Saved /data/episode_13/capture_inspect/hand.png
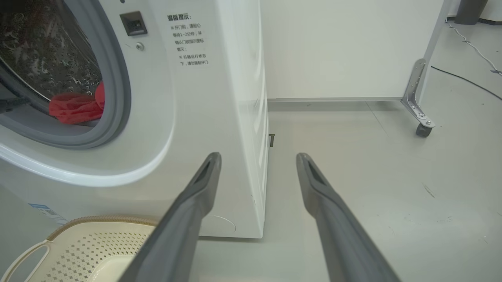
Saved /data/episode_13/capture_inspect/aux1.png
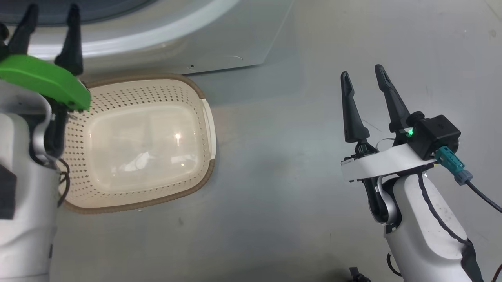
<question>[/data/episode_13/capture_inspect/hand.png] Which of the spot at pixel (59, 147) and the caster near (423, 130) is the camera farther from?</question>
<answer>The caster near (423, 130)</answer>
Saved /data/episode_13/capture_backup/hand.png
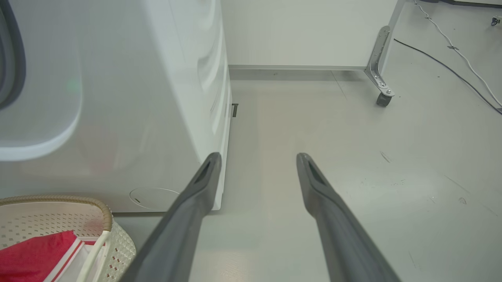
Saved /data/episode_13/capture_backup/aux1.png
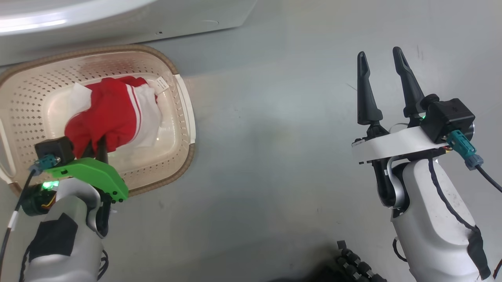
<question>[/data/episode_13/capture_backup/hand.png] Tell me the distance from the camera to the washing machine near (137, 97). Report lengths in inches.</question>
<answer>8.3 inches</answer>
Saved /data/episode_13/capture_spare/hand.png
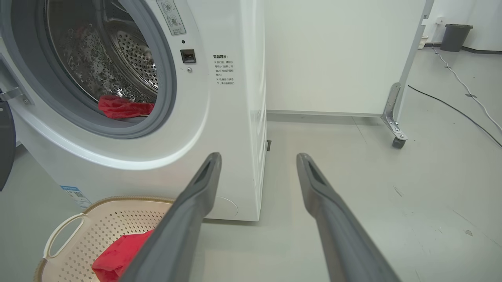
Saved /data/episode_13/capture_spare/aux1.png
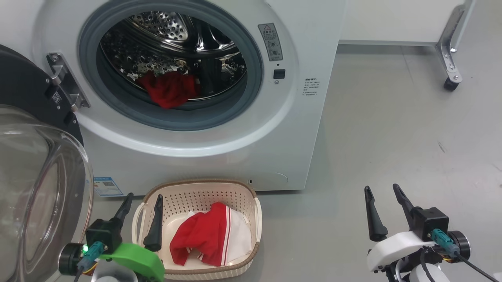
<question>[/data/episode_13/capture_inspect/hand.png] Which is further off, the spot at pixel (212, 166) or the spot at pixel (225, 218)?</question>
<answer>The spot at pixel (225, 218)</answer>
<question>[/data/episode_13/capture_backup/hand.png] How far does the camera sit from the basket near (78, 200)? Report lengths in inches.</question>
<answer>12.6 inches</answer>
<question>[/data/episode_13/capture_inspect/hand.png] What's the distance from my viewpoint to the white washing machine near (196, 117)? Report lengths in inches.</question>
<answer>9.4 inches</answer>
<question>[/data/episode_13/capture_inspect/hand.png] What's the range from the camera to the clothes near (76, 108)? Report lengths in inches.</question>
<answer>13.9 inches</answer>
